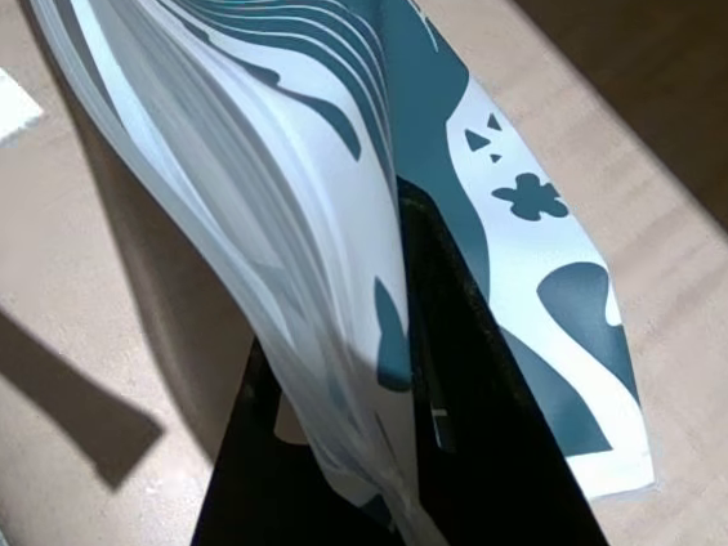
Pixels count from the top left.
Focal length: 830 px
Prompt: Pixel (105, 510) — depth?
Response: Roughly 20.7 centimeters.

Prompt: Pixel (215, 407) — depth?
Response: Roughly 21.8 centimeters.

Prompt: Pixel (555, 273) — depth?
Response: Roughly 12.0 centimeters.

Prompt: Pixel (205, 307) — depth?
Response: Roughly 22.6 centimeters.

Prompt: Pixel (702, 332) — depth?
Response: Roughly 24.3 centimeters.

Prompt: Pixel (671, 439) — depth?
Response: Roughly 23.2 centimeters.

